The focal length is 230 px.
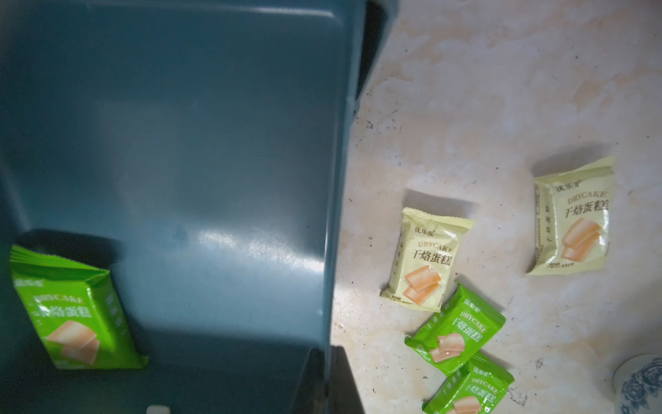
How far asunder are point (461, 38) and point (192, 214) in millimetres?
210

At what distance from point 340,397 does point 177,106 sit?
0.130 m

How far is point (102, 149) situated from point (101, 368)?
0.125 metres

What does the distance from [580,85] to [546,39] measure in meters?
0.040

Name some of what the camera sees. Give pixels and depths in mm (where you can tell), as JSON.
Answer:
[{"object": "bowl", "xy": [641, 385]}, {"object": "green packet", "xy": [472, 391], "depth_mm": 216}]

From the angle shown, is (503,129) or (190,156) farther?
(503,129)

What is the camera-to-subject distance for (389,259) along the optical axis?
0.207 m

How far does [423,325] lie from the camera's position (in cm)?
22.0

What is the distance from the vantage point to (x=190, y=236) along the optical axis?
0.440 feet

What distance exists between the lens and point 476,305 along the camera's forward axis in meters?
0.196

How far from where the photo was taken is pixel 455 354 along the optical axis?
0.680 ft

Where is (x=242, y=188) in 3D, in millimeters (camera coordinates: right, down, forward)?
(-45, -13, 124)

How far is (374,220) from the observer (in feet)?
0.655

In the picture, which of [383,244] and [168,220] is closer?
[168,220]

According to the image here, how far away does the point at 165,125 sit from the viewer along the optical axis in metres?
0.114

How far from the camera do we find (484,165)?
0.182 m

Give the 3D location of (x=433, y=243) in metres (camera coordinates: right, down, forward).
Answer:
(0.086, 0.021, 0.186)

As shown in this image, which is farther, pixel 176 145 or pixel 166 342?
pixel 166 342
